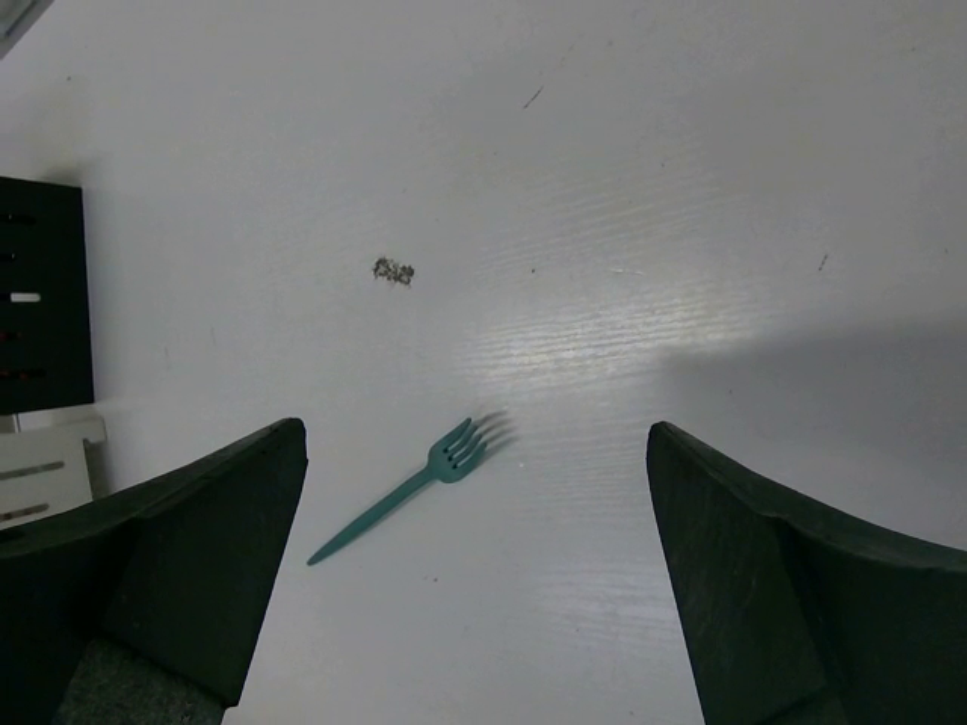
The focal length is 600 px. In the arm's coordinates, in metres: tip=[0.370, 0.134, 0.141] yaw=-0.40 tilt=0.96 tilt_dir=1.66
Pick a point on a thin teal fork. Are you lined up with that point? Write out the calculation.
Thin teal fork: at (396, 502)
Where the gripper would land, going straight down: (648, 389)
Gap right in the picture: about -0.139 m
Gap up in the picture: about -0.071 m
Picture right, in the arm's axes = (cos(yaw), sin(yaw)) = (cos(-0.40), sin(-0.40)) = (0.921, -0.389)
Picture up, in the arm's axes = (-sin(yaw), cos(yaw)) = (0.389, 0.921)
Move = gap right * picture right + gap up * picture up = -0.139 * (0.921, -0.389) + (-0.071) * (0.389, 0.921) = (-0.156, -0.011) m
Target = tip + move = (0.370, 0.134) + (-0.156, -0.011) = (0.214, 0.123) m
Distance to move = sqrt((-0.156)^2 + (-0.011)^2) = 0.156 m
Lined up (within 0.02 m)? 0.156 >= 0.02, so no
